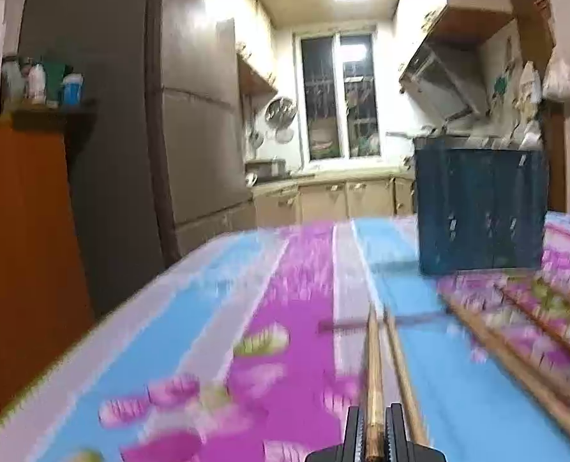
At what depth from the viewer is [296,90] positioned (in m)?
3.655

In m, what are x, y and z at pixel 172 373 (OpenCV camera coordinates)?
(-0.085, 0.097, 0.263)

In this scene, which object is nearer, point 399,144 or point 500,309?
point 500,309

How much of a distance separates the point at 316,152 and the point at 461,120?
5.074ft

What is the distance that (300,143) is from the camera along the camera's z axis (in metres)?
3.670

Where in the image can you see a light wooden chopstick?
[372, 383]

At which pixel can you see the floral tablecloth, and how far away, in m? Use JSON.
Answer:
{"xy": [221, 364], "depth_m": 0.265}

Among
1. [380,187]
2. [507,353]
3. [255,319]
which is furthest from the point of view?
[380,187]

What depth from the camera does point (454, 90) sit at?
91.72 inches

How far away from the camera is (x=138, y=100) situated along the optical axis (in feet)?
3.022

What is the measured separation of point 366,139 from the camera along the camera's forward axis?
371.5 cm

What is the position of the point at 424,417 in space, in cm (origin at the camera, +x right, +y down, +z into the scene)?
(6.7, 9.2, 17.0)

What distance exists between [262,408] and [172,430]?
5.4 centimetres

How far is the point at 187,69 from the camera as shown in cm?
101.9

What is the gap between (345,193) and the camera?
10.633 ft

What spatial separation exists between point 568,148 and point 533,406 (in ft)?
5.330

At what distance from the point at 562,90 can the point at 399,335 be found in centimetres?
156.5

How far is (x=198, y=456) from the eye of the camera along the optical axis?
0.556 feet

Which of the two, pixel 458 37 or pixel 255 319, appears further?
pixel 458 37
